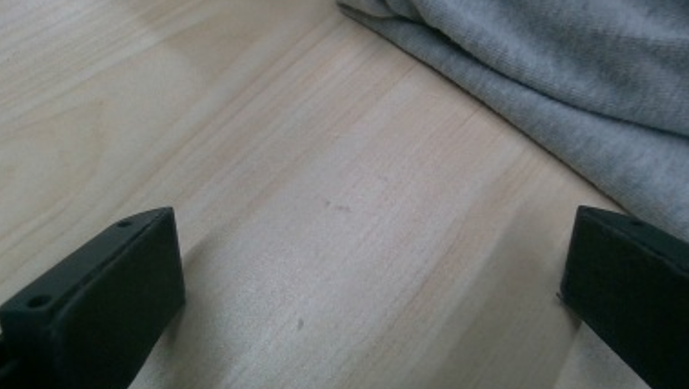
1. Need depth of point (19,15) from the camera. Measure in inches. Just the number.
5.4
2. Please tell me the depth of the grey knit cloth at (584,79) as seen from the camera. Measure in inches. Just the number. Answer none if you can't see it.
4.3
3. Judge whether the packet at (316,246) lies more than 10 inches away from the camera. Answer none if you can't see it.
none
4. In three-dimensional space, how far apart are point (389,33) and point (133,146) in inches? Just the number.
3.5
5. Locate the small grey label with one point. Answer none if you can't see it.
none
